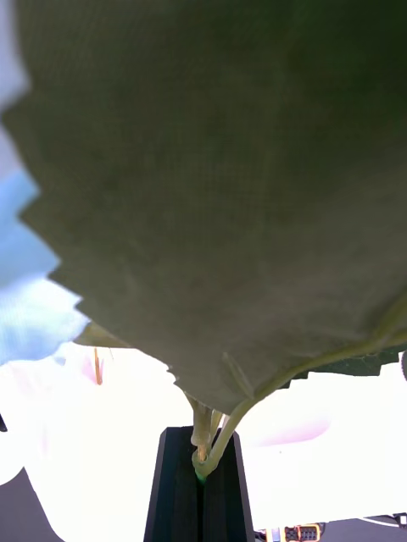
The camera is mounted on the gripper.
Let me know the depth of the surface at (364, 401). Around 356 millimetres.
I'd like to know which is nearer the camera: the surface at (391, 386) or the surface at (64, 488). Pretty sure it's the surface at (391, 386).
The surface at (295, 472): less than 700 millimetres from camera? Yes.
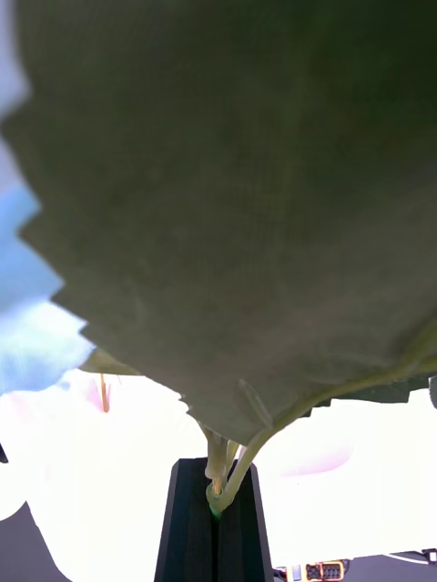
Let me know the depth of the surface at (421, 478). Around 365 millimetres.
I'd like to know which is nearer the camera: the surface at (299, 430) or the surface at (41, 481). Pretty sure it's the surface at (299, 430).
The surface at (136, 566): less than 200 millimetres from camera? No.
